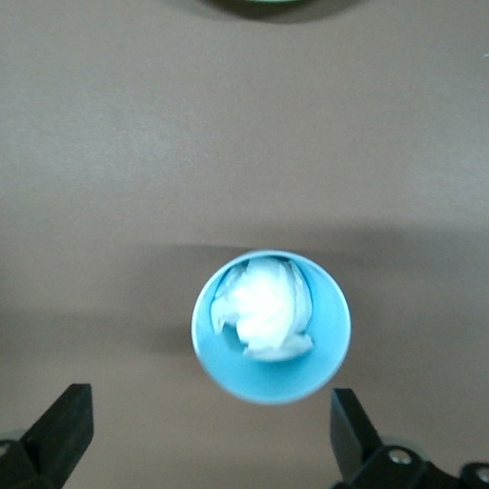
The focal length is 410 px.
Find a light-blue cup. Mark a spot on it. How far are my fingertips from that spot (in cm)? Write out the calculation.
Where the fingertips would meet: pixel (212, 410), depth ~ 16.4 cm
Light-blue cup: pixel (257, 382), depth ~ 21.7 cm
Ahead = object depth - fingertip depth = 21.7 - 16.4 = 5.3 cm
Right of the fingertips ~ 2.1 cm
Down from the fingertips ~ 0.5 cm
Distance = sqrt(ahead**2 + right**2 + down**2) = sqrt(5.3**2 + 2.1**2 + 0.5**2) = 5.7 cm
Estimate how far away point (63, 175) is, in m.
0.264
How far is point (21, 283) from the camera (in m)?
0.274
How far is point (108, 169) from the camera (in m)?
0.264
